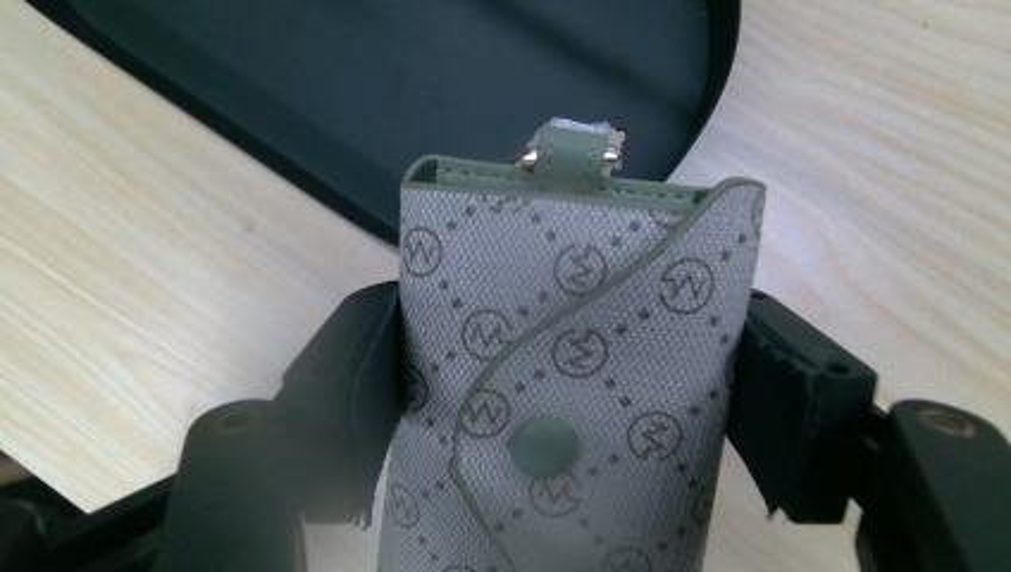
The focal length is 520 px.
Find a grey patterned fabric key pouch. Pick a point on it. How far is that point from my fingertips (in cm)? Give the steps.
Where the fingertips would meet: at (545, 315), depth ≈ 11.2 cm
Grey patterned fabric key pouch: at (578, 268), depth ≈ 7.9 cm
Ahead = object depth - fingertip depth = 7.9 - 11.2 = -3.3 cm
Right of the fingertips ≈ 0.2 cm
Down from the fingertips ≈ -0.9 cm
Straight-line distance = sqrt(ahead^2 + right^2 + down^2) = sqrt((-3.3)^2 + 0.2^2 + (-0.9)^2) = 3.4 cm
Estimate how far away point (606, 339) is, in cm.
7.8
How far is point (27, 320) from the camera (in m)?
0.225
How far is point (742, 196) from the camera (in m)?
0.076
